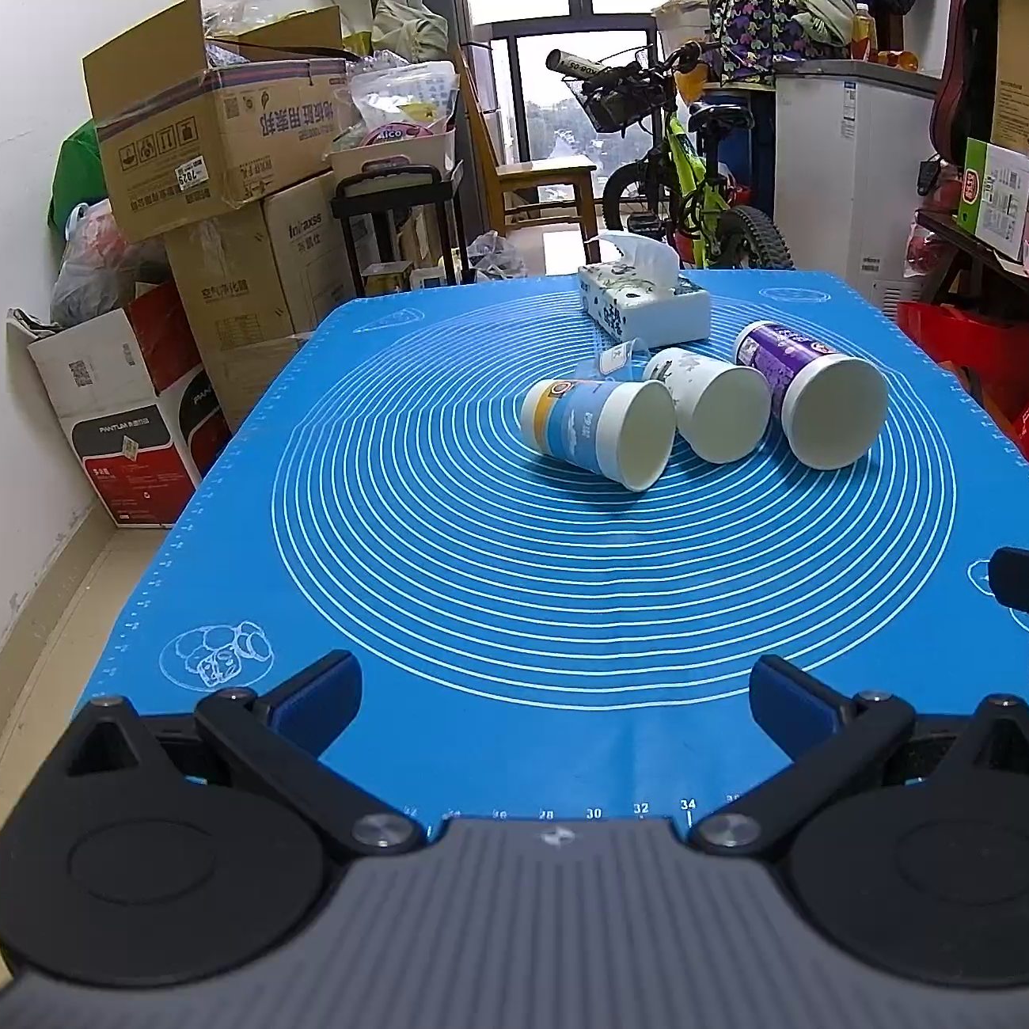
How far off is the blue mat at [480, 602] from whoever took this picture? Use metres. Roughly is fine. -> The blue mat at [480, 602] sits about 0.31m away.
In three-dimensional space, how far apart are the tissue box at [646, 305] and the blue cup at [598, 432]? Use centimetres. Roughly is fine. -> roughly 21cm
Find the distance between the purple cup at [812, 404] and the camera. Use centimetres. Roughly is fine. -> 34cm, roughly.
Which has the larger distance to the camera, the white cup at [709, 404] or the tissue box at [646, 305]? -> The tissue box is deeper.
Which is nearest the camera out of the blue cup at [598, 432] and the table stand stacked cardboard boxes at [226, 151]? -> Looks like the blue cup.
